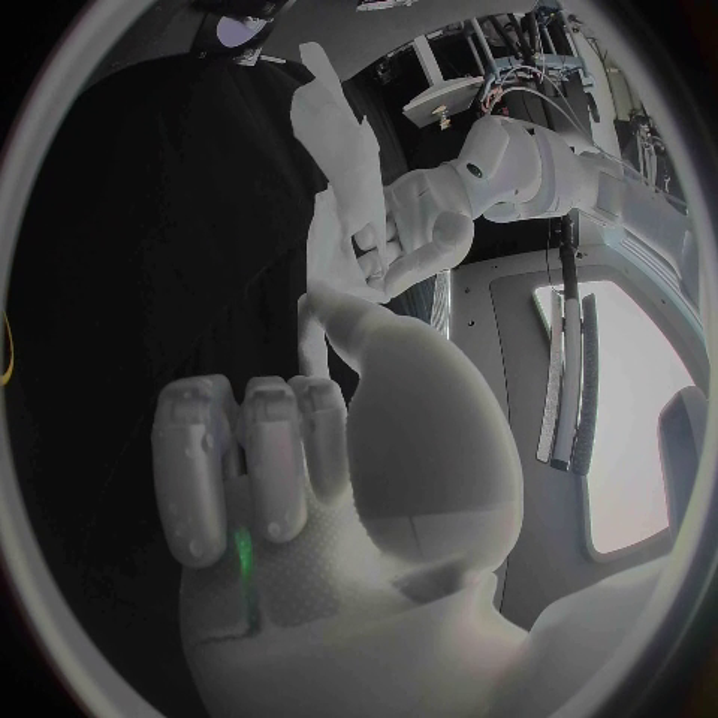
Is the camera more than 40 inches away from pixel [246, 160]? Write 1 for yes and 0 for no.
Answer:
0
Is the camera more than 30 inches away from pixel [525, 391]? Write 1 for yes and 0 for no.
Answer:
1
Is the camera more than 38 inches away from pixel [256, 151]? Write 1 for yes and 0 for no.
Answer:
0
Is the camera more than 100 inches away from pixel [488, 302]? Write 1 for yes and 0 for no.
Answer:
0
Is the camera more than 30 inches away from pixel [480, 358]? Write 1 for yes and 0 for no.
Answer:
1
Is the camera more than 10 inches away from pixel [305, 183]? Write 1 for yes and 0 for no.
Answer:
1
